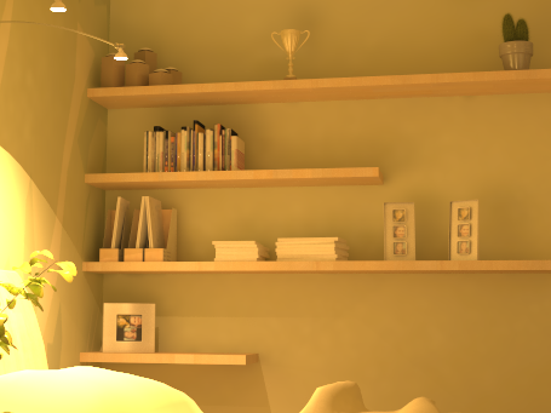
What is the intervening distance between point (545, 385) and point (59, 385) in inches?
95.5

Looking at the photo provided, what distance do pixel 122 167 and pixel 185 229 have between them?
0.44 metres

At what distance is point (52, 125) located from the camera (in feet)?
14.7

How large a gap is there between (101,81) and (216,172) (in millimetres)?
730

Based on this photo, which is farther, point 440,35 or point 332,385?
point 440,35

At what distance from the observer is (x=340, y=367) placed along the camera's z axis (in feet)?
16.0

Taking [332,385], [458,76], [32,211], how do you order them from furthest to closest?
1. [458,76]
2. [32,211]
3. [332,385]

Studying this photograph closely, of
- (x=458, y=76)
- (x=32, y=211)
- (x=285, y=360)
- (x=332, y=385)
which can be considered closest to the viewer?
(x=332, y=385)

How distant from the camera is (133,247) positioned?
4.97 meters

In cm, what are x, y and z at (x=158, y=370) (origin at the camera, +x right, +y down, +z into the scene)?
(-55, 76, 502)

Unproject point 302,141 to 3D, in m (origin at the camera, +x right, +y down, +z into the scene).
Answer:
(0.12, -0.31, 5.02)

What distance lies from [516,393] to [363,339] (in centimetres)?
68

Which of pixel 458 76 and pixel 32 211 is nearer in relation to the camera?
pixel 32 211

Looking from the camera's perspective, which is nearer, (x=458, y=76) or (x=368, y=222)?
(x=458, y=76)

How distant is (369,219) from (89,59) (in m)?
1.49

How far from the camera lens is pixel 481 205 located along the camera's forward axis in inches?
191

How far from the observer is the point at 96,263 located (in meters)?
4.81

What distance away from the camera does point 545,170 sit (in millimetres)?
4826

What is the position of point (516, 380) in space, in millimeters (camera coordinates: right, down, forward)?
(1031, 744, 4755)

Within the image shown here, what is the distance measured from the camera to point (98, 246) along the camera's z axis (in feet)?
16.6

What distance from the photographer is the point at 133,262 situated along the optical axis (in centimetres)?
478

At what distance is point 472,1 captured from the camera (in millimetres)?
4955

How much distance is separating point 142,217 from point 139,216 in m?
0.02
